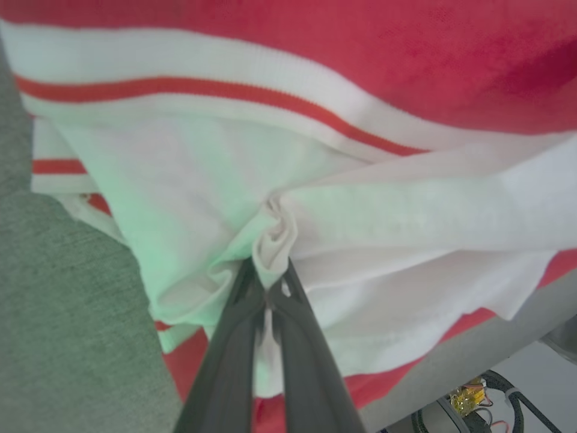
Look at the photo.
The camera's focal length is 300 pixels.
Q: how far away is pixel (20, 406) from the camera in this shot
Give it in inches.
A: 4.5 in
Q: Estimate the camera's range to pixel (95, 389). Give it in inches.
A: 4.8 in
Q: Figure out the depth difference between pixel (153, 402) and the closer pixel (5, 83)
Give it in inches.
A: 2.0 in
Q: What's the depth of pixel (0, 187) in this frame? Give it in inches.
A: 3.5 in
